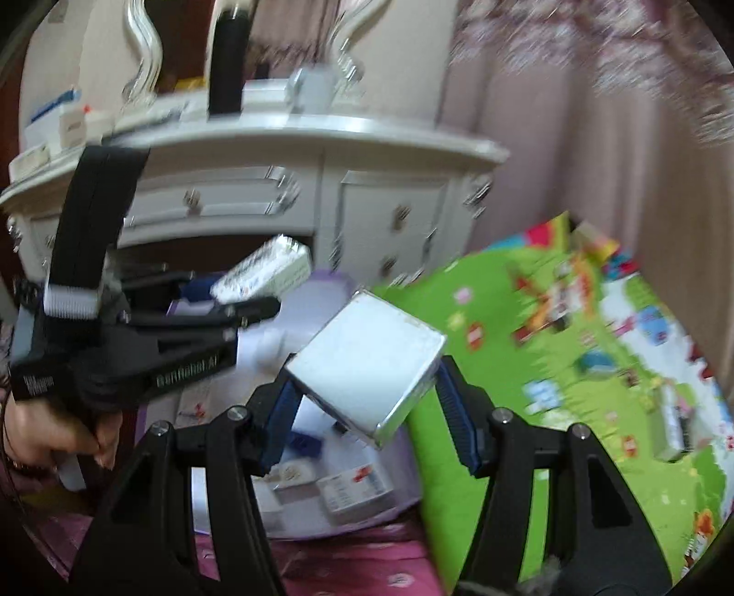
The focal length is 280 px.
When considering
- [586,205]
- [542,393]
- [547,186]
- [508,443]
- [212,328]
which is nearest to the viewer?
[508,443]

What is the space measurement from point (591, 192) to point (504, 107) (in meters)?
0.29

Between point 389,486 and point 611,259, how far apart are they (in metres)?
0.57

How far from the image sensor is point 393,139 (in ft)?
1.22

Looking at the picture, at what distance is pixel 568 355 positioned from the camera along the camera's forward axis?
0.31 metres

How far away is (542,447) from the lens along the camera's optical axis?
2.45 inches

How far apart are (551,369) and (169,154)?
62.3 cm

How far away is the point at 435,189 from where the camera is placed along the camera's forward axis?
490 millimetres

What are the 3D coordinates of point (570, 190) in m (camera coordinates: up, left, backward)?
(0.223, -0.456, -0.496)

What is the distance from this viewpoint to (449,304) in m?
0.30

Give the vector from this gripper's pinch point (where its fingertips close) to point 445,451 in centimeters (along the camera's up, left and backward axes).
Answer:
(-10.0, -6.1, -7.0)

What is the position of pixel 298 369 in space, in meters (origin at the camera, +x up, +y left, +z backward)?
(-0.028, 0.024, -0.091)

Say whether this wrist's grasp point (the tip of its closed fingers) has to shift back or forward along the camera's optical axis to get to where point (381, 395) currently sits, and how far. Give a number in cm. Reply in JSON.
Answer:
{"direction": "back", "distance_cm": 4.5}

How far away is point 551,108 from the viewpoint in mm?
473

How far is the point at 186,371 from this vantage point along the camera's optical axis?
0.09m

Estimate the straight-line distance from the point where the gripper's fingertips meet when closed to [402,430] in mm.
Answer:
126

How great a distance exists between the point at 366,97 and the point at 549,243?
0.67 metres

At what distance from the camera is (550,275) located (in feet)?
1.16

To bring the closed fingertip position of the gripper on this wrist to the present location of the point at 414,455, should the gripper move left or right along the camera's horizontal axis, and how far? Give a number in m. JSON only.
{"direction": "right", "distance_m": 0.035}

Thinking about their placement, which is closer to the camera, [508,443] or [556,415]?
[508,443]

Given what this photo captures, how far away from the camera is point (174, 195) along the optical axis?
372 millimetres

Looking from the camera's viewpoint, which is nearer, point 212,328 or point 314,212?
point 212,328

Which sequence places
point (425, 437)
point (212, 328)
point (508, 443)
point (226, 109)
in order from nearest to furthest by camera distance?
point (508, 443), point (212, 328), point (425, 437), point (226, 109)

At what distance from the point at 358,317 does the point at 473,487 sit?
18.8 cm

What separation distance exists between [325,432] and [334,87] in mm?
533

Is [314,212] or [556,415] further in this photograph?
[314,212]

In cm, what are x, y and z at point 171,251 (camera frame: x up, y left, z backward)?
(7.5, 41.6, -48.1)
